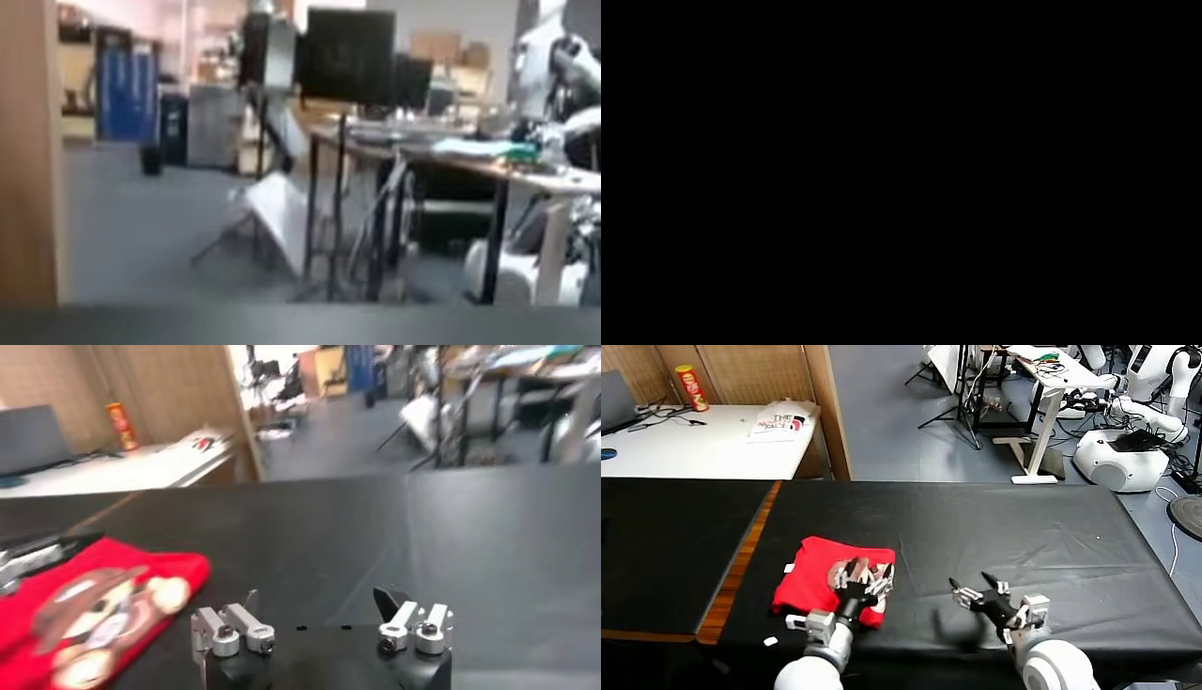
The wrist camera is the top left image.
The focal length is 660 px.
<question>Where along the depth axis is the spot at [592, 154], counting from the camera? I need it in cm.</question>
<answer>about 296 centimetres</answer>
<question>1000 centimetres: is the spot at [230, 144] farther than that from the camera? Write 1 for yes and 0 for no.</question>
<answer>0</answer>
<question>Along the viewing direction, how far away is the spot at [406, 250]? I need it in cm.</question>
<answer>about 391 centimetres</answer>
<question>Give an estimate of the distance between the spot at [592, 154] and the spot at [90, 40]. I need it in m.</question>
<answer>about 5.32 metres</answer>
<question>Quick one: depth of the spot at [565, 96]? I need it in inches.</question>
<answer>about 116 inches</answer>
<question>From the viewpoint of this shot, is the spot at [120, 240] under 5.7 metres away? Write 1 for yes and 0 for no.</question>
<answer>1</answer>
